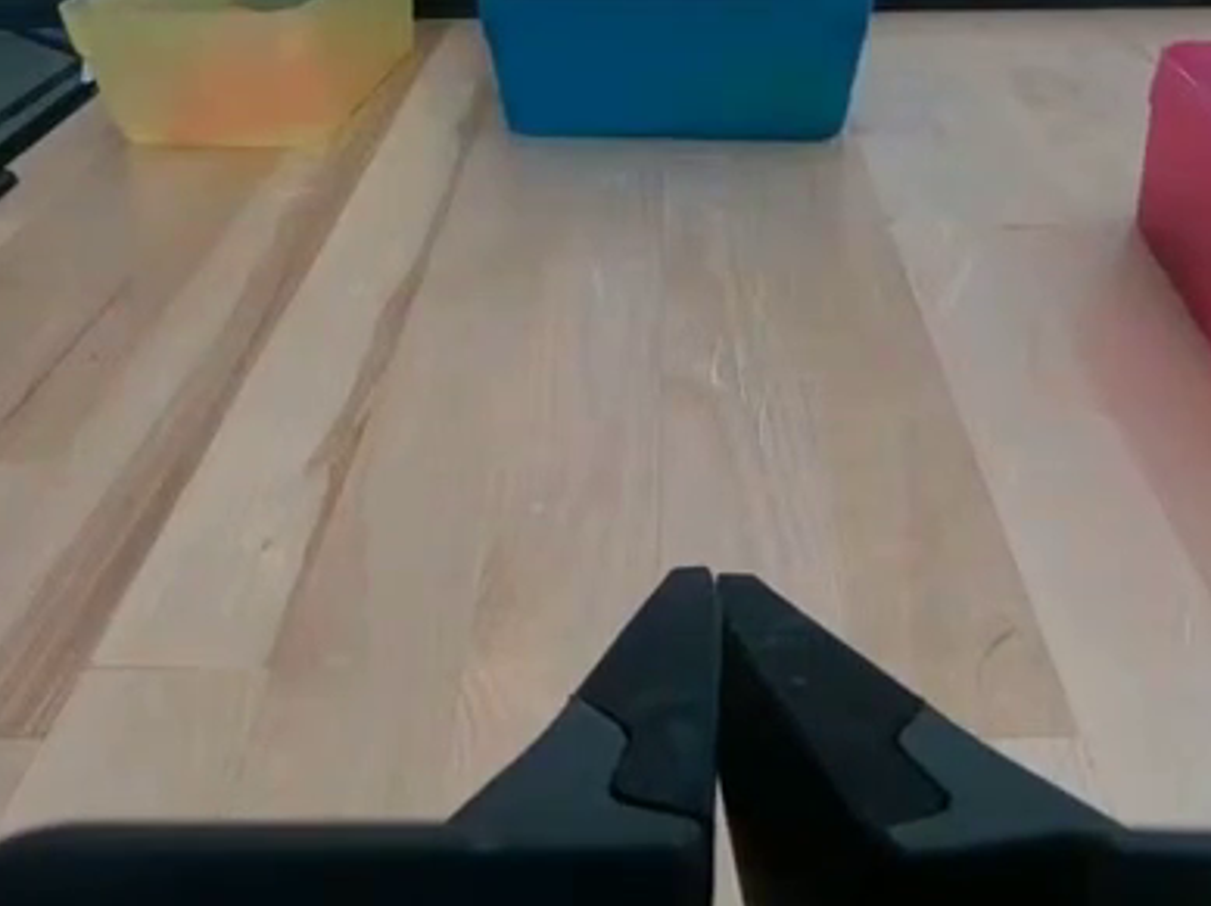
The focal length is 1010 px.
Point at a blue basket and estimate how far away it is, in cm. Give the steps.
Pixel: (667, 38)
Edge pixels: (490, 38), (863, 38)
Size in the image = 863 − 490 = 373 px
Physical size ≈ 17.3 cm
Distance = focal length × physical size ÷ size in the image = 1010 × 17.3 ÷ 373 = 46.8 cm
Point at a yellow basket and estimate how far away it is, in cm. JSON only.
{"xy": [244, 38], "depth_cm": 46.5}
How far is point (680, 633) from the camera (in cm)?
8.7
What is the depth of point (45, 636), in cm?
25.4
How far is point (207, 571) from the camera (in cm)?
27.1
